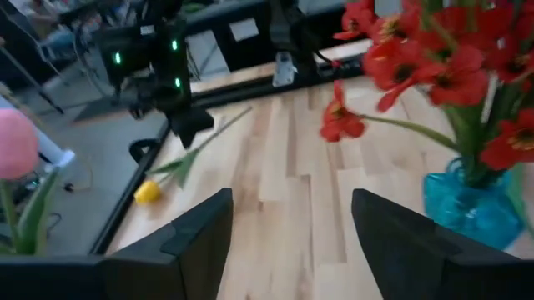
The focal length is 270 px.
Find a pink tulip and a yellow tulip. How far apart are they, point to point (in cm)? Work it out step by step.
Pink tulip: pixel (19, 142), depth ≈ 17.6 cm
Yellow tulip: pixel (147, 194), depth ≈ 50.7 cm
Offset across the image ≈ 10.8 cm
Depth offset = 50.7 - 17.6 = 33.1 cm
Straight-line distance = √(offset across the image² + depth offset²) = √(10.8² + 33.1²) = 34.8 cm
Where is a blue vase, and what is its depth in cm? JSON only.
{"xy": [471, 211], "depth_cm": 24.3}
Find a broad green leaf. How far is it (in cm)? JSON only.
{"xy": [34, 217], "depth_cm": 20.0}
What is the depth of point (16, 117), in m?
0.179
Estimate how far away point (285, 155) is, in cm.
51.0
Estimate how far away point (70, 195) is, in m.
2.150
